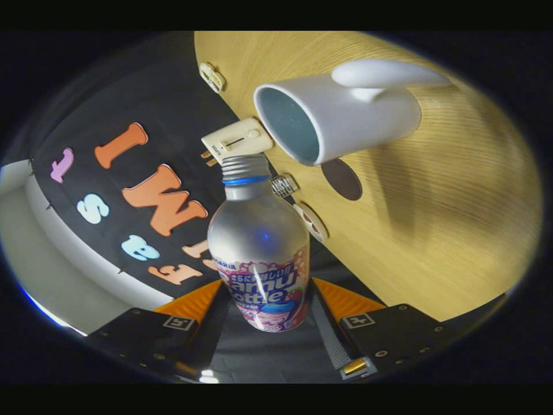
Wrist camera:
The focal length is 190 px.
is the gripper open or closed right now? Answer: it's open, with its jaws apart on either side of the bottle.
Need depth of the spot at pixel (167, 107) from the camera. Reply in plain English. Answer: Around 60.7 cm.
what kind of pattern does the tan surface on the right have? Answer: it has a wood grain pattern.
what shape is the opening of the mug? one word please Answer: round
Tell me if the matte aluminium bottle at (258, 242) is farther away than the spot at pixel (214, 148). Answer: No.
